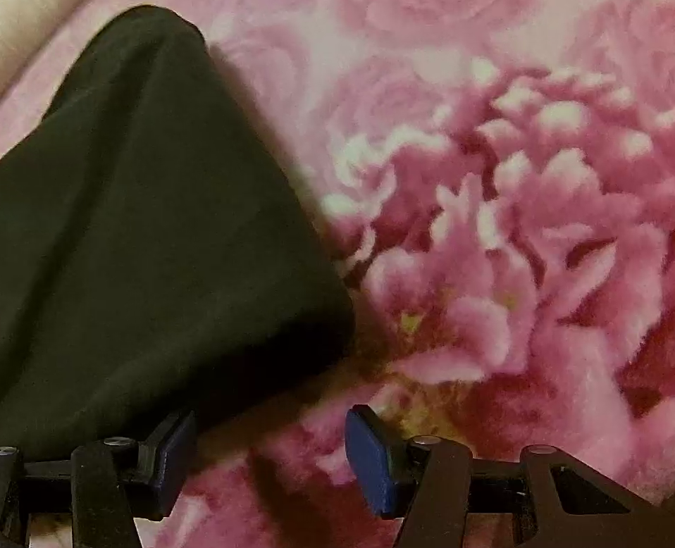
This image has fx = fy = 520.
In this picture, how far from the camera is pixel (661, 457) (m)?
approx. 0.125m

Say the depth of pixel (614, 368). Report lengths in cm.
approx. 14.3cm

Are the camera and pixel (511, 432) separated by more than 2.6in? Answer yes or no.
yes

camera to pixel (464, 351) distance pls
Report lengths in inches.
approx. 6.6in

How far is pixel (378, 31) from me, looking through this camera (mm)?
approx. 269mm

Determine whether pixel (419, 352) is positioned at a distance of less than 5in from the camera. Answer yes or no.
no

